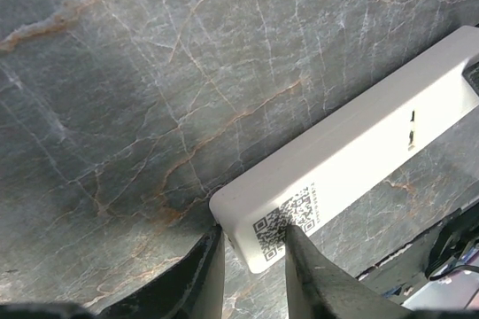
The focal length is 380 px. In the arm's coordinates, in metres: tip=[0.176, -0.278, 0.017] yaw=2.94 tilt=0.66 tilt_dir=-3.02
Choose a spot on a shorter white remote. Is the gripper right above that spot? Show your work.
Shorter white remote: pixel (296, 190)
Spot straight below the gripper: (254, 232)
Error right in the picture ≈ 0.013 m
Error up in the picture ≈ 0.021 m
Picture right, in the arm's axes = (cos(yaw), sin(yaw)) = (cos(2.94), sin(2.94)) = (-0.980, 0.200)
Picture up, in the arm's axes = (-sin(yaw), cos(yaw)) = (-0.200, -0.980)
Move = error right × picture right + error up × picture up = 0.013 × (-0.980, 0.200) + 0.021 × (-0.200, -0.980) = (-0.017, -0.018) m
Goal = tip + move = (0.176, -0.278) + (-0.017, -0.018) = (0.159, -0.296) m
Distance to move = √((-0.017)² + (-0.018)²) = 0.025 m
Lined up (within 0.02 m)? 0.025 ≥ 0.02, so no
